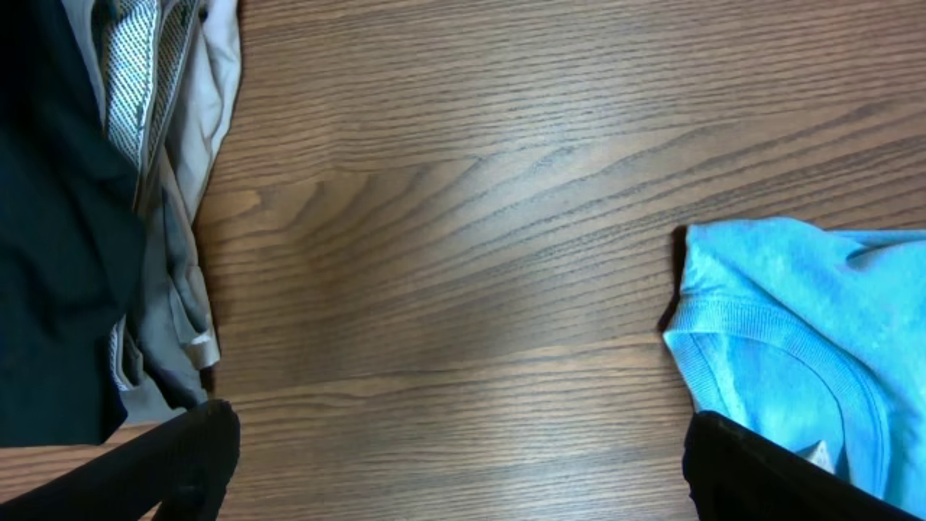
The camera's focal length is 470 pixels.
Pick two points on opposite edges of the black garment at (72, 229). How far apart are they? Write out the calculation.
Actual span ≈ 16.3 cm
Opposite edges: (72, 36), (72, 443)
Apparent span = 443 - 36 = 407 px
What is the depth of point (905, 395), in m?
0.255
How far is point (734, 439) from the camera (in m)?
0.080
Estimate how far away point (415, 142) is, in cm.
27.4
